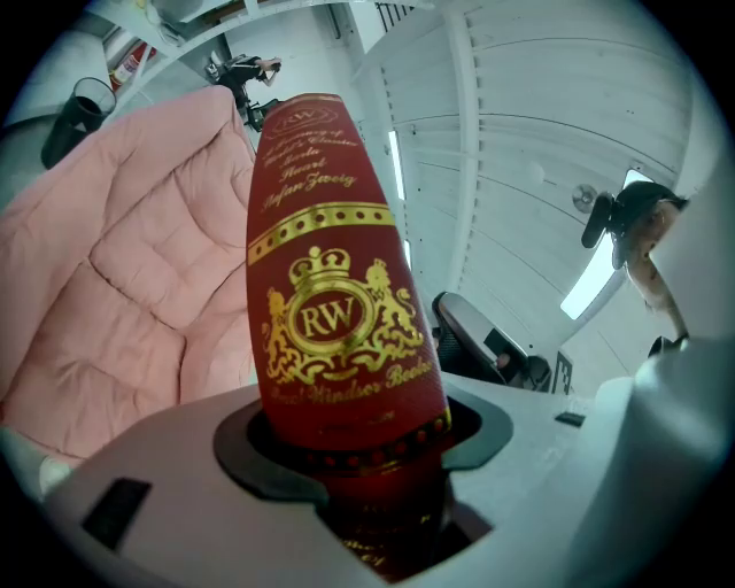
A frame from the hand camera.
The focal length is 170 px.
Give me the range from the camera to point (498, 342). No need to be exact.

Approximately 13cm

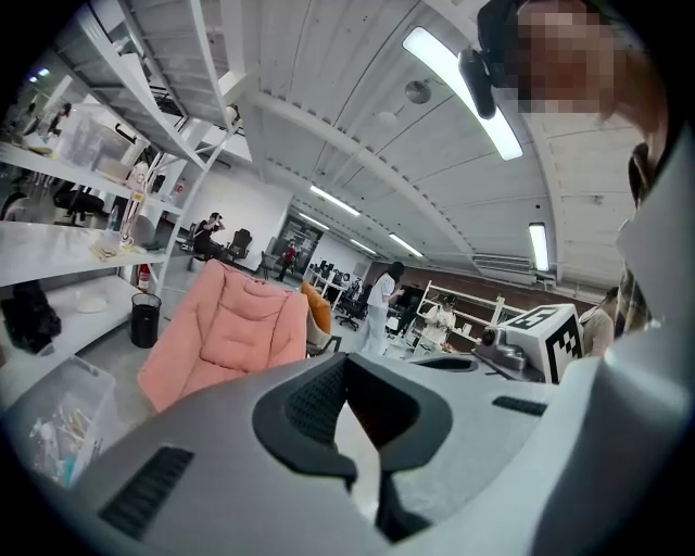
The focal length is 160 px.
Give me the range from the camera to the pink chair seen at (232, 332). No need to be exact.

Approximately 73cm

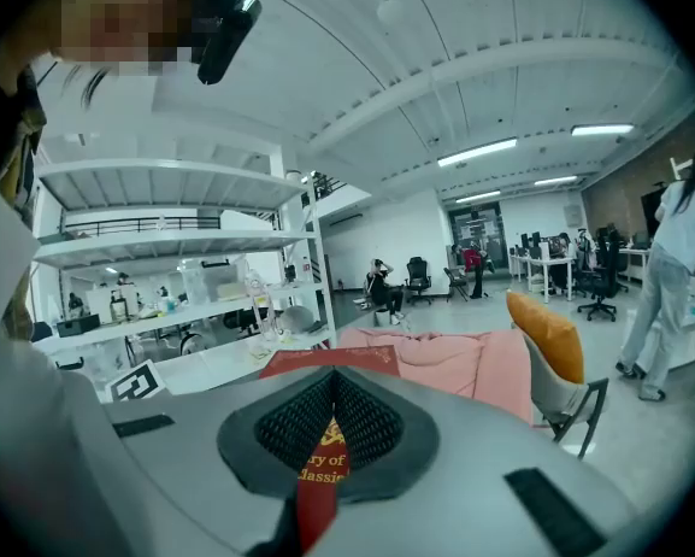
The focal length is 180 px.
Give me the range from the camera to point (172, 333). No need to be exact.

Approximately 261cm

